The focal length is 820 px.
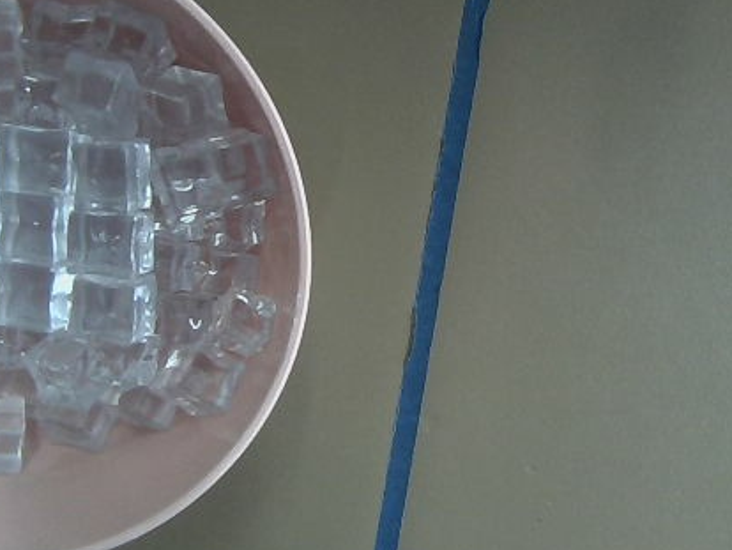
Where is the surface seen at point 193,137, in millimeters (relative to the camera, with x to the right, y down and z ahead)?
(-61, -49, 292)

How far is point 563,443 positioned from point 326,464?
0.10m

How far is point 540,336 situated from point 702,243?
3.19 inches

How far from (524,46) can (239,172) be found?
5.23 inches

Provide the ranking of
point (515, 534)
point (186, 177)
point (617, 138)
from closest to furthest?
point (186, 177) < point (617, 138) < point (515, 534)

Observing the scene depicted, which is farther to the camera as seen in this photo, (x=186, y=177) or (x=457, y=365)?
(x=457, y=365)

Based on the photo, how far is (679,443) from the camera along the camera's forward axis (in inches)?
14.02

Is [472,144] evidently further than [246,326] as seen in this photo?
Yes

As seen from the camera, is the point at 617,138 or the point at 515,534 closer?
the point at 617,138

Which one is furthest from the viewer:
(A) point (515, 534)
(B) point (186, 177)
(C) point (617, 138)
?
(A) point (515, 534)

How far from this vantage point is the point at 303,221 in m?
0.25

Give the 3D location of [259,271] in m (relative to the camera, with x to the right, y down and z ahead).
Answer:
(-0.038, -0.001, 0.296)

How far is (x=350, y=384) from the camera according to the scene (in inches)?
14.03

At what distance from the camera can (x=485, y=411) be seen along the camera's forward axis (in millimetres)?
356

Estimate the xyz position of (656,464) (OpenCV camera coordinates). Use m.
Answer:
(0.129, 0.084, 0.358)

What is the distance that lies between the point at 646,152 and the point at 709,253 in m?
0.05

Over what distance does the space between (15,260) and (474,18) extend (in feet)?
0.65

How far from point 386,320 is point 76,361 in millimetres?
122

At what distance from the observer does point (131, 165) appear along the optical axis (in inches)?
11.37

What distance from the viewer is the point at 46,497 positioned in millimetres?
301

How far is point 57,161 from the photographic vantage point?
0.950ft

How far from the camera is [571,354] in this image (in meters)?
0.35

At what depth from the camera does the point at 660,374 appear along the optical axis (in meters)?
0.35
